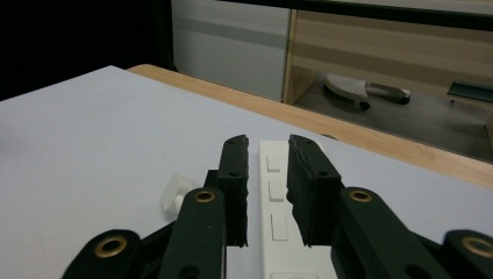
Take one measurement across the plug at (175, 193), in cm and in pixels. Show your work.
Actual size ≈ 4.3 cm
Endpoints: (162, 210), (189, 177)
Apparent size = √((189 − 162)² + (210 − 177)²) = 43 px
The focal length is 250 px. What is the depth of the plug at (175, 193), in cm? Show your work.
Distance from the camera = focal length × actual size / apparent size = 250 × 4.3 / 43 = 25.0 cm
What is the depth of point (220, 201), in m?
0.07
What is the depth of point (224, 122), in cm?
42.8
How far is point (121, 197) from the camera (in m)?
0.29
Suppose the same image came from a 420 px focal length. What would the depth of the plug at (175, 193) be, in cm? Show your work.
Distance from the camera = focal length × actual size / apparent size = 420 × 4.3 / 43 = 42.0 cm
